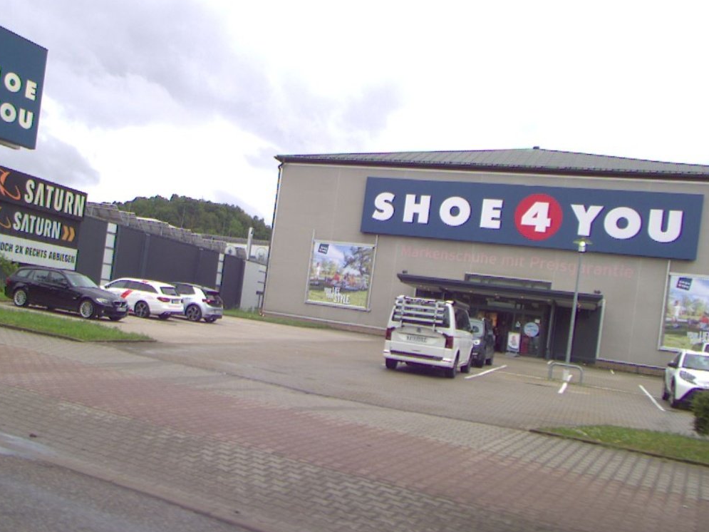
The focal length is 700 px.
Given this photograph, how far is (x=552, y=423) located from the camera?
12291mm

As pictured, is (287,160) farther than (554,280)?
Yes

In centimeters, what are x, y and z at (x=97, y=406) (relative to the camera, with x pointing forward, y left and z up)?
(809, 308, -161)

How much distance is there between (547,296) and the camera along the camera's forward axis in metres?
35.4

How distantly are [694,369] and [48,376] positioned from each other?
16.6m

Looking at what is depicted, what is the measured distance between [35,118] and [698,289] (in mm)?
32433

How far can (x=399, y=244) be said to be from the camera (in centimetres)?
4299

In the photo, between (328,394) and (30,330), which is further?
(30,330)

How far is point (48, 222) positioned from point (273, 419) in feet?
112

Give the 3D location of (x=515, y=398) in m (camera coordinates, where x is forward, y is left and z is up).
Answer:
(15.98, -3.54, -2.85)

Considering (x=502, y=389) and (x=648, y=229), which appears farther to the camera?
(x=648, y=229)

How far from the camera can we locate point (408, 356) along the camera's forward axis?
18.4 meters

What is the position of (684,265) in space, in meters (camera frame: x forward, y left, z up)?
(38.23, -16.79, -0.04)

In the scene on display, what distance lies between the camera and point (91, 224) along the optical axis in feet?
140

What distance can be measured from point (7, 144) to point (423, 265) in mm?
26380

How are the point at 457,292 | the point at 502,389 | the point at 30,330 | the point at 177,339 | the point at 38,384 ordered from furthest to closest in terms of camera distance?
the point at 457,292
the point at 177,339
the point at 502,389
the point at 30,330
the point at 38,384

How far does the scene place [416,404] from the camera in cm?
1233

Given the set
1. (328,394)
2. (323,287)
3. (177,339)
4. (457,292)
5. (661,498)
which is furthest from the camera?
(323,287)

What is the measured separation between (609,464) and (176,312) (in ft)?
69.4

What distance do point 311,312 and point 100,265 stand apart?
13.8 meters

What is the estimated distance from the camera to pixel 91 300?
876 inches

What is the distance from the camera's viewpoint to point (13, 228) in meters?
36.0

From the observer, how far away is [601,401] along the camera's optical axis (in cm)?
1807
